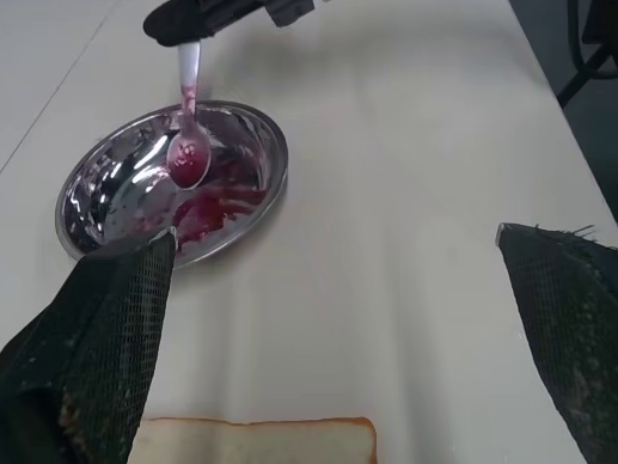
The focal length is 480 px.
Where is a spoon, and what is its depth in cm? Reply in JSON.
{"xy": [187, 120], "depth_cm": 30.6}
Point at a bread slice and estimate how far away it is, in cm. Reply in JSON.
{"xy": [251, 451], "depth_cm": 18.5}
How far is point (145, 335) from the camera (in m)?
0.082
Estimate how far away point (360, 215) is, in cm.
25.9
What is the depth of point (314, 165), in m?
0.291
